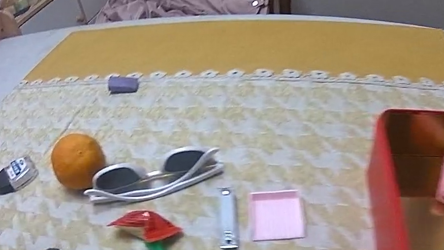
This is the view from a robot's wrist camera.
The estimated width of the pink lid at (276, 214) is 5 centimetres.
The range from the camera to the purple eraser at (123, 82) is 48 centimetres.
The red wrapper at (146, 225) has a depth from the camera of 30 centimetres.
